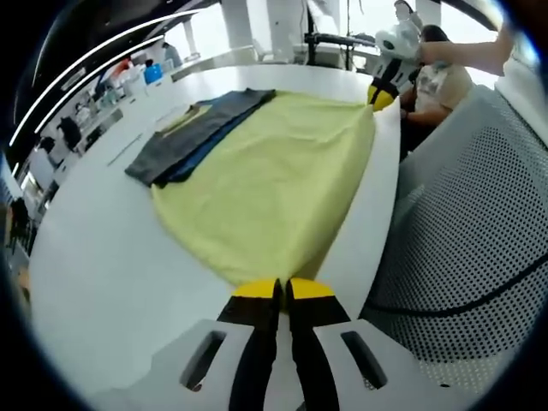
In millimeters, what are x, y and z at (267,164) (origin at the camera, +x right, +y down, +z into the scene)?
(-17, -45, 214)

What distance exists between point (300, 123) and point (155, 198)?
23.9 cm

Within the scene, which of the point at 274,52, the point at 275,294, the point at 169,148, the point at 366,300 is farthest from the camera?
the point at 274,52

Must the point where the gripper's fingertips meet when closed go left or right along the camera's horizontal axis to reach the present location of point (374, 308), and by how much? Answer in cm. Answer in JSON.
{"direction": "right", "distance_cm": 7.8}

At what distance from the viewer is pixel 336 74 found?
1.541 feet

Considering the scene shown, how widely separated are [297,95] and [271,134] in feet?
0.550

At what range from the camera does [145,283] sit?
0.138 metres

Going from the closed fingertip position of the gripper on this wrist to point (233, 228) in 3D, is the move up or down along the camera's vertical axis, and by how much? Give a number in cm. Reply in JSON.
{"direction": "up", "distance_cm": 2.7}

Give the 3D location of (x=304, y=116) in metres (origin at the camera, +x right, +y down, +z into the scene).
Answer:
(0.038, -0.144, 0.280)

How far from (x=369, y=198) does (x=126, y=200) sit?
345mm

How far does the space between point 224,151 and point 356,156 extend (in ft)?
0.575

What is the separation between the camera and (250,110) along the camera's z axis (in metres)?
0.307

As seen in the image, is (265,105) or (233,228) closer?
(233,228)

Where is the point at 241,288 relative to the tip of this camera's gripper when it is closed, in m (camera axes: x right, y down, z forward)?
(-0.021, -0.001, -0.030)

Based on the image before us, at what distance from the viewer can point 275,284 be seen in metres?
0.102

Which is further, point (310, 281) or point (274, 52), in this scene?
point (274, 52)

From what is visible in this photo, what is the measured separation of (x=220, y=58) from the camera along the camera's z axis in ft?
6.799

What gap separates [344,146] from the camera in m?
0.203

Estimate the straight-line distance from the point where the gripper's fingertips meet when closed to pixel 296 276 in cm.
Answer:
1.4

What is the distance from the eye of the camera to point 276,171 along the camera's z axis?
204mm

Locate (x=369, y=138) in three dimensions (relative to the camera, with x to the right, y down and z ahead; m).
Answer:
(0.127, -0.093, 0.230)

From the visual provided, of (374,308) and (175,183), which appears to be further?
(175,183)

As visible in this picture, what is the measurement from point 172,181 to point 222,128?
0.398 feet

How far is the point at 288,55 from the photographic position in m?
2.582

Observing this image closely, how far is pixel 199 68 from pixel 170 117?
2.542 meters

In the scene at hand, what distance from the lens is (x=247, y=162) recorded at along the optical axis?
0.726 ft

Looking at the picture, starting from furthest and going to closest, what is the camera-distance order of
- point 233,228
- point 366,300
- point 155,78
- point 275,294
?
point 155,78, point 233,228, point 366,300, point 275,294
